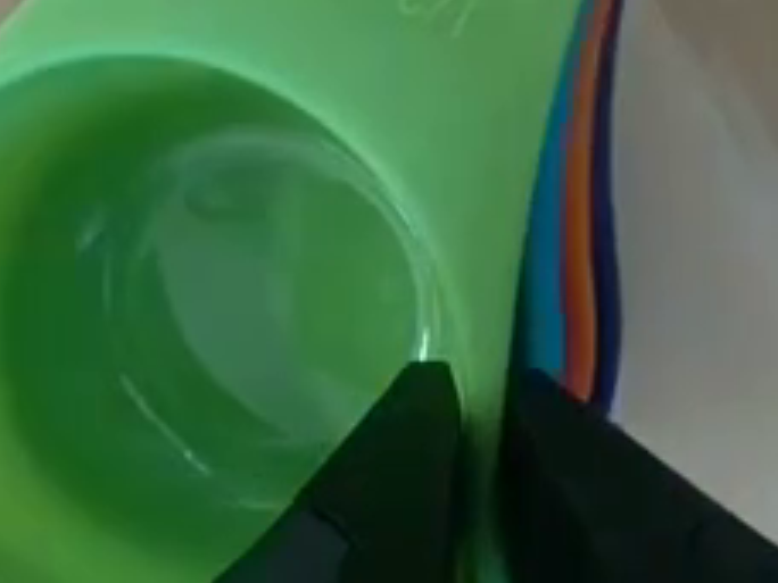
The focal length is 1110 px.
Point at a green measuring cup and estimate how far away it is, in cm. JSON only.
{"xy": [196, 206], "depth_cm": 13.1}
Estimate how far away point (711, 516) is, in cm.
7.4
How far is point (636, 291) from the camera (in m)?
0.185
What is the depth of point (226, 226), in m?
0.132
